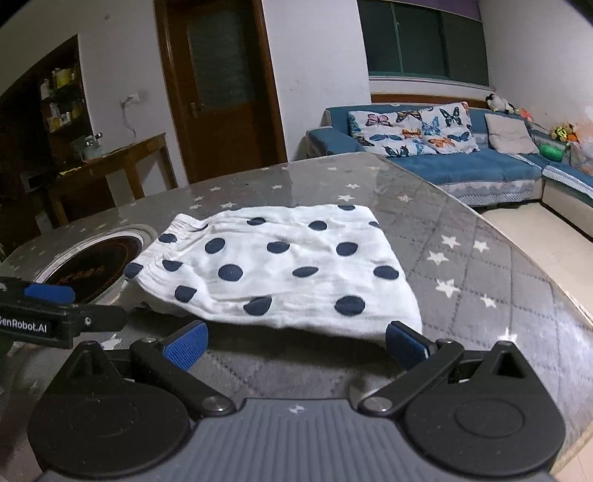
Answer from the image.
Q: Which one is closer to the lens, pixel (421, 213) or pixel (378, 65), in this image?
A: That would be pixel (421, 213).
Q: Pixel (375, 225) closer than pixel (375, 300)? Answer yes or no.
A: No.
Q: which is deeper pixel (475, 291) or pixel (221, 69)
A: That would be pixel (221, 69).
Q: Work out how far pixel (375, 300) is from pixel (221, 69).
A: My estimate is 97.8 inches.
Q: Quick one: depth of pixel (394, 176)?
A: The camera is 18.3 inches from pixel (394, 176).
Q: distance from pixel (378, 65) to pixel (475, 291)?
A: Best guess: 121.1 inches.
